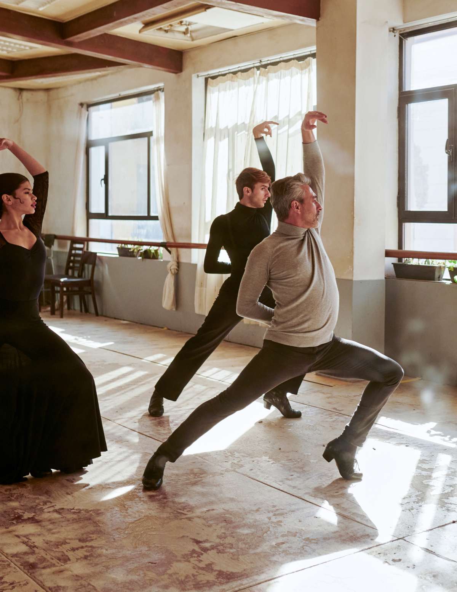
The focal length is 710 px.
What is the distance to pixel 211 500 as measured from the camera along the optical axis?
313cm

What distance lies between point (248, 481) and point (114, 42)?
540 cm

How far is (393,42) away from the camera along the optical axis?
580 cm

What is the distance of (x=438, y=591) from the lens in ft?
7.52

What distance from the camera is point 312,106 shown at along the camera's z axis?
6426 mm

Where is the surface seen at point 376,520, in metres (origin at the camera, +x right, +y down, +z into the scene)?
(0.60, 0.91, 2.89)

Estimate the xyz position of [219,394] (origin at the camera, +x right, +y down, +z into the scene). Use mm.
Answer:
(-37, 429, 3098)

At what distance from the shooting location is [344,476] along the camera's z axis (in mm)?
3361

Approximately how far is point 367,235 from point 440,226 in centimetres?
64

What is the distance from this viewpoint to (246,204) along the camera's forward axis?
4.15 metres

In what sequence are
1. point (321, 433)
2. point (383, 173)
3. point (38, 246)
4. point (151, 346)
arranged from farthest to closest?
point (151, 346)
point (383, 173)
point (321, 433)
point (38, 246)

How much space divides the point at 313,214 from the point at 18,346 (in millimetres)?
1516

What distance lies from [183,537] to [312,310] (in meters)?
1.05

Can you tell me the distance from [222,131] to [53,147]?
4.15 meters

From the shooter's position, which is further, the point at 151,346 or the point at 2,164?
the point at 2,164

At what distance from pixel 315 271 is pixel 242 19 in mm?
4311

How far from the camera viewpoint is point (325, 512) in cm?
298

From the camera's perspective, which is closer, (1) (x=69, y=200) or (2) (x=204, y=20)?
(2) (x=204, y=20)

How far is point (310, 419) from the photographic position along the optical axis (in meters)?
4.44

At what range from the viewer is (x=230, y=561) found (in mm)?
2523

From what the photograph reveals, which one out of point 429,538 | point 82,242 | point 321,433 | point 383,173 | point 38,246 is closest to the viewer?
point 429,538

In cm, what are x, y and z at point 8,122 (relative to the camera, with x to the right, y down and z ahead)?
(-322, -254, 1042)

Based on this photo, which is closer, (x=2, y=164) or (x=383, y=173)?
(x=383, y=173)
